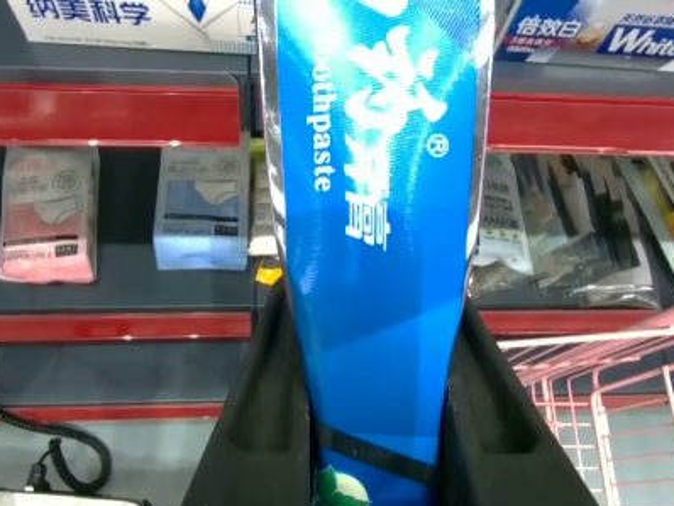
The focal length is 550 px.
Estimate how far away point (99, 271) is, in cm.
72.0
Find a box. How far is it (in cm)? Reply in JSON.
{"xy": [207, 26], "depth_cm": 31.9}
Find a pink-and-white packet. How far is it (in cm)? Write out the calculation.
Pixel: (49, 176)
Opposite edges: (1, 214), (95, 216)
Apparent size = √((95 - 1)² + (216 - 214)²) = 94 px
Real size ≈ 11.8 cm
Distance = focal length × real size / apparent size = 550 × 11.8 / 94 = 69.0 cm
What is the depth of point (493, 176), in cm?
70.6
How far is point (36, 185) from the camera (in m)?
0.715
